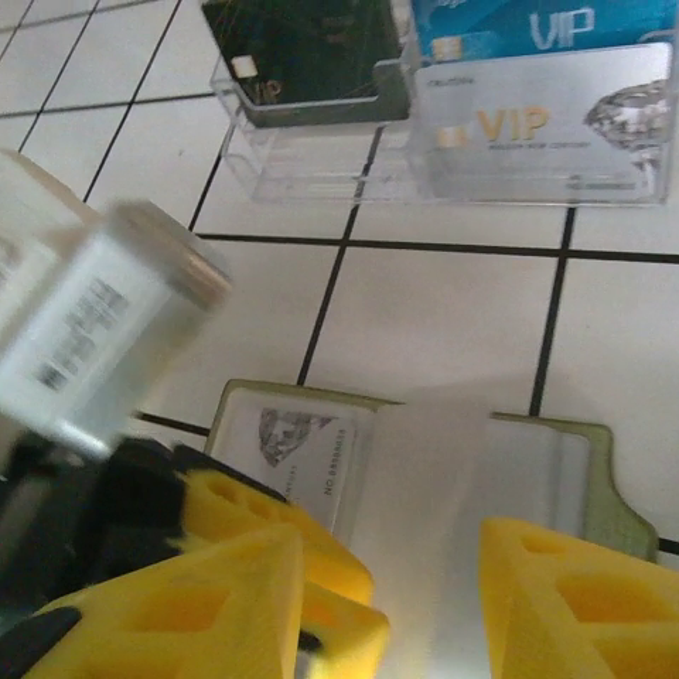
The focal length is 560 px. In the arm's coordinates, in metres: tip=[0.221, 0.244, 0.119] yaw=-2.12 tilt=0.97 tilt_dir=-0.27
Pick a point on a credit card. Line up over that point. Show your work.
Credit card: at (294, 442)
Going straight down, the gripper lands at: (512, 579)
Error right in the picture: about -0.078 m
Error up in the picture: about 0.053 m
Picture right, in the arm's axes = (cos(yaw), sin(yaw)) = (cos(-2.12), sin(-2.12)) = (-0.522, -0.853)
Picture up, in the arm's axes = (-sin(yaw), cos(yaw)) = (0.853, -0.522)
Move = error right * picture right + error up * picture up = -0.078 * (-0.522, -0.853) + 0.053 * (0.853, -0.522) = (0.086, 0.039) m
Goal = tip + move = (0.221, 0.244) + (0.086, 0.039) = (0.307, 0.283) m
Length of the move = sqrt(0.086^2 + 0.039^2) = 0.094 m
Lined up already (within 0.02 m)? 0.094 >= 0.02, so no
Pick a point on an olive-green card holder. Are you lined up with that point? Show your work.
Olive-green card holder: at (603, 512)
Going straight down, the gripper lands at: (512, 579)
Error right in the picture: about 0.032 m
Error up in the picture: about 0.018 m
Picture right, in the arm's axes = (cos(yaw), sin(yaw)) = (cos(-2.12), sin(-2.12)) = (-0.522, -0.853)
Picture up, in the arm's axes = (-sin(yaw), cos(yaw)) = (0.853, -0.522)
Move = error right * picture right + error up * picture up = 0.032 * (-0.522, -0.853) + 0.018 * (0.853, -0.522) = (-0.001, -0.037) m
Goal = tip + move = (0.221, 0.244) + (-0.001, -0.037) = (0.220, 0.207) m
Length of the move = sqrt((-0.001)^2 + (-0.037)^2) = 0.037 m
Lined up (within 0.02 m)? 0.037 >= 0.02, so no
